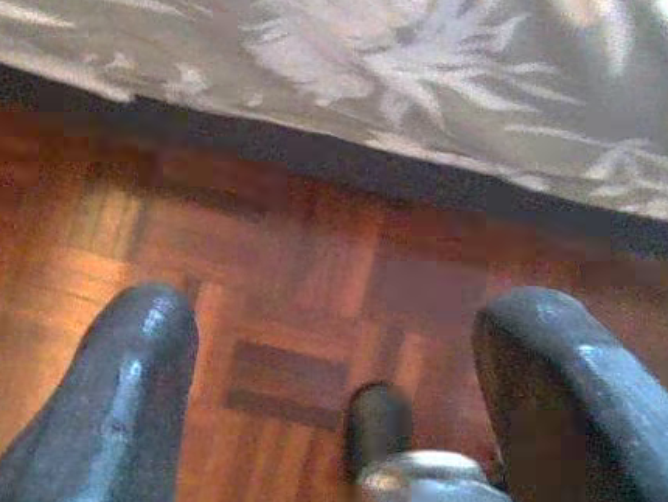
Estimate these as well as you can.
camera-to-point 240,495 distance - 65 centimetres.
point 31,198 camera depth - 67 centimetres.
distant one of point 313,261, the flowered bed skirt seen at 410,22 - Point 313,261.
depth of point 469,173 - 51 centimetres.
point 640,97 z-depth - 36 centimetres.
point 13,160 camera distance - 67 centimetres.
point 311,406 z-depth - 67 centimetres.
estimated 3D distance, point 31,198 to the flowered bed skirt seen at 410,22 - 50 centimetres.
